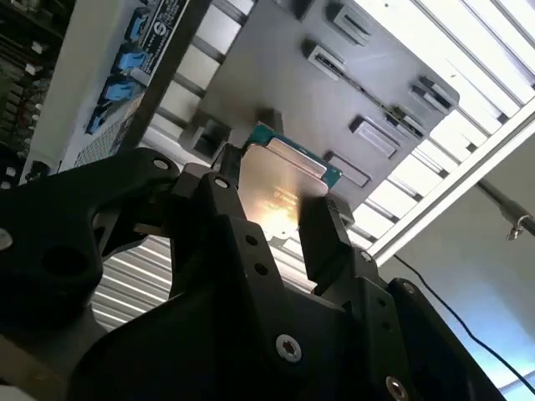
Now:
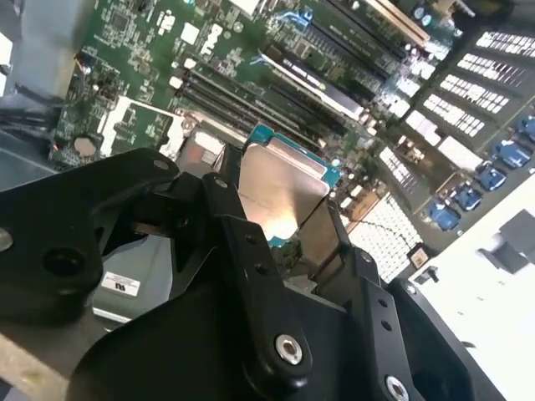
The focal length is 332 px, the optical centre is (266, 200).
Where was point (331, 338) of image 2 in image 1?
on the gripper
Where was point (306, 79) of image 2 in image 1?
out of view
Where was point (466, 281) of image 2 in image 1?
hidden
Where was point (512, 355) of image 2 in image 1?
hidden
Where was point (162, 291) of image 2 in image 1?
out of view
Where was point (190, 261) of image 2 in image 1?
on the gripper
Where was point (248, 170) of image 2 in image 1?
moved
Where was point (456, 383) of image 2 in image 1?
on the gripper
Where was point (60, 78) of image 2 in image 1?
out of view
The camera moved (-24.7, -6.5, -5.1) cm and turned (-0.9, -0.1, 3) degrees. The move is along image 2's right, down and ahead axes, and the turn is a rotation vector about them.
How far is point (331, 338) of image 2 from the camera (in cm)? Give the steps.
Match in image 1: it moves with the camera, so can't triangulate
Estimated depth ≈ 7.7 cm
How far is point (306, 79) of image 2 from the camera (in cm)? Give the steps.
Match in image 1: out of view, so can't triangulate
Estimated depth ≈ 23.6 cm
